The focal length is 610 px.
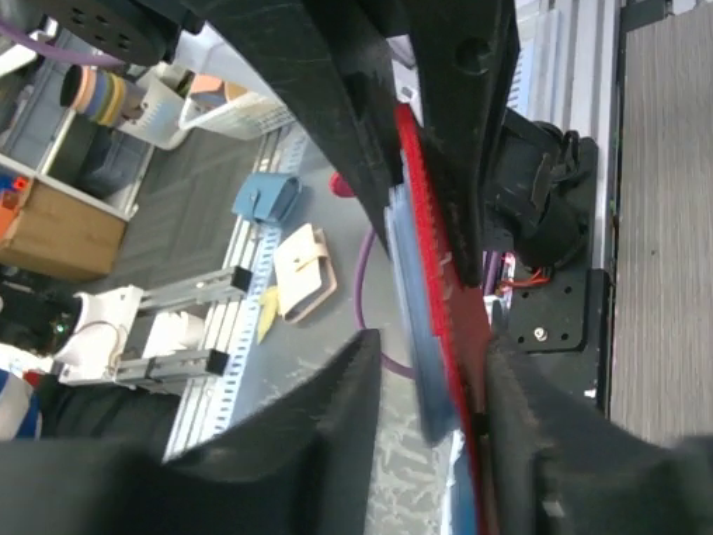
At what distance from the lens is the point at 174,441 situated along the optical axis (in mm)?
815

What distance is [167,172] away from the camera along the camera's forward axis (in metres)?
3.59

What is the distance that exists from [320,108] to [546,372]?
0.38m

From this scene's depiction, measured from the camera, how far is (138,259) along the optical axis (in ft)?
11.04

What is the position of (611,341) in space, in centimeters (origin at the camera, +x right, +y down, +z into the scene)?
(19.7, 5.8, 44.8)

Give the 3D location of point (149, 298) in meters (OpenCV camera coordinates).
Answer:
(-0.321, 0.049, 1.010)

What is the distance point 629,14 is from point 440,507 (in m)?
0.51

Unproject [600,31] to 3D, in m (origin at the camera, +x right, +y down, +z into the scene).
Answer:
(0.244, -0.236, 0.579)

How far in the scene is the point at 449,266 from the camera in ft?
0.48

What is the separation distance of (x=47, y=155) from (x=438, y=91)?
3.78 meters

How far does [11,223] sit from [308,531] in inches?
145.29

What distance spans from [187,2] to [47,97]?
3.90 metres

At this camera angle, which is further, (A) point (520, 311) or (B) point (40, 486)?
(A) point (520, 311)

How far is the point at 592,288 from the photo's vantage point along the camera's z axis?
18.31 inches

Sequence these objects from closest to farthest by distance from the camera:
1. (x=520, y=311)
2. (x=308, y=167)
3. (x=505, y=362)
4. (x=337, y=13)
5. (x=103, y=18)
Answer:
(x=505, y=362)
(x=337, y=13)
(x=103, y=18)
(x=520, y=311)
(x=308, y=167)

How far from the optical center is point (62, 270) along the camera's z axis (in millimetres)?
3472

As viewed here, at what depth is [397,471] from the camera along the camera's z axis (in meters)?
0.54

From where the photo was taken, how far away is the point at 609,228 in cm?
48.9

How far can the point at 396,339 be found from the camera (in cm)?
60.5

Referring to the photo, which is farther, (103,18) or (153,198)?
(153,198)

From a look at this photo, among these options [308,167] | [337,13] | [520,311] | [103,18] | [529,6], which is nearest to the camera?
[337,13]

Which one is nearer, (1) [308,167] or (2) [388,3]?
(2) [388,3]

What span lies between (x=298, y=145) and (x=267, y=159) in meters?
0.07
